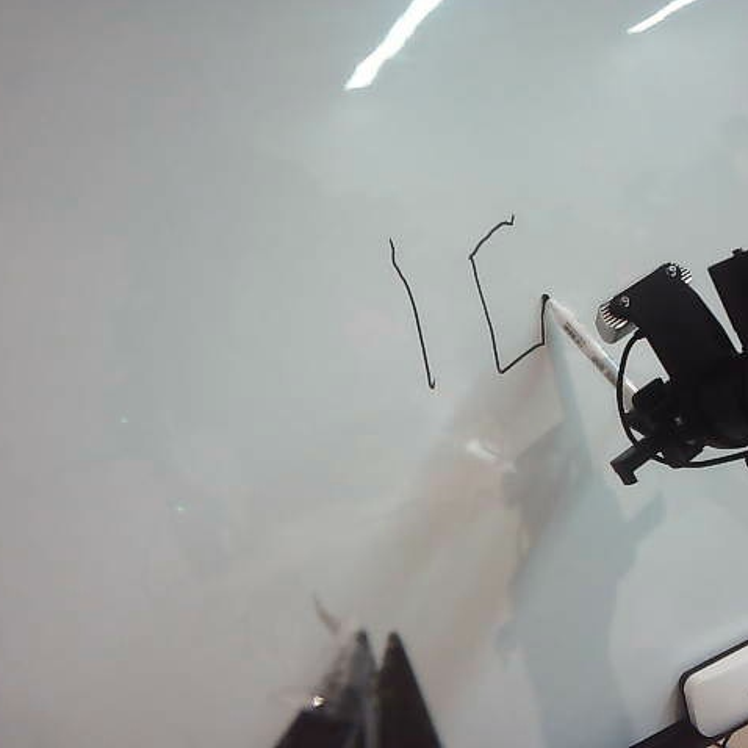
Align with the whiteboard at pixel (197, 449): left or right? left
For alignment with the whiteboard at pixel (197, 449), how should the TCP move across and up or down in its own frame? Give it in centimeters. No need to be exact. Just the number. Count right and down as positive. -17, 22
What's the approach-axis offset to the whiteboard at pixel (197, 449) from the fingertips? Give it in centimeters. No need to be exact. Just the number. 35
